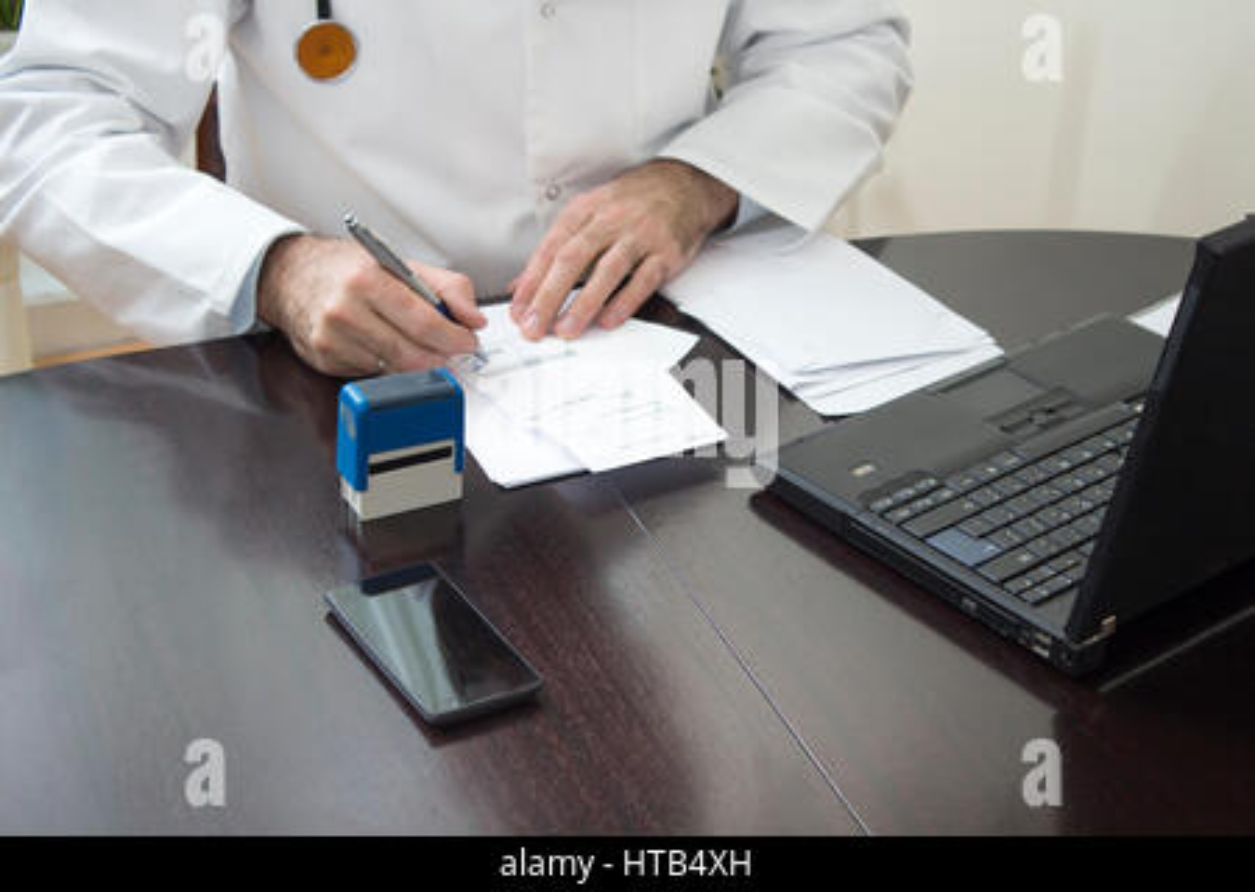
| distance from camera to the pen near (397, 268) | 52 inches |
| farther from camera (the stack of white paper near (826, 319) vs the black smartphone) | the stack of white paper |
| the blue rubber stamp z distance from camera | 46 inches |
